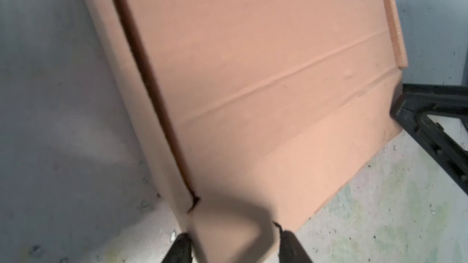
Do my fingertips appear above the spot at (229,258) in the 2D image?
yes

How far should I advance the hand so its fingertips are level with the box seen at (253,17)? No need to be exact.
about 4 cm

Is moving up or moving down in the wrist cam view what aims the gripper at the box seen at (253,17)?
up

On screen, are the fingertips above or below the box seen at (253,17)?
below

